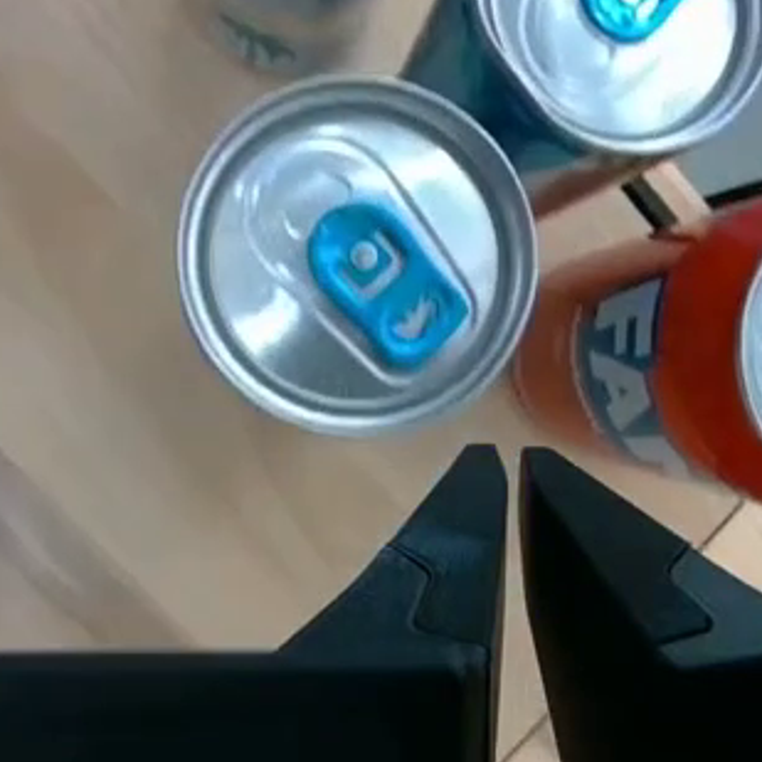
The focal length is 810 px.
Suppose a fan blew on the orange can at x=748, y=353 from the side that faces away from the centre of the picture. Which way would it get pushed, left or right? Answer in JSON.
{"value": "left"}
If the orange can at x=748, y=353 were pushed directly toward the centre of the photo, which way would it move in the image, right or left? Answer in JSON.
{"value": "left"}
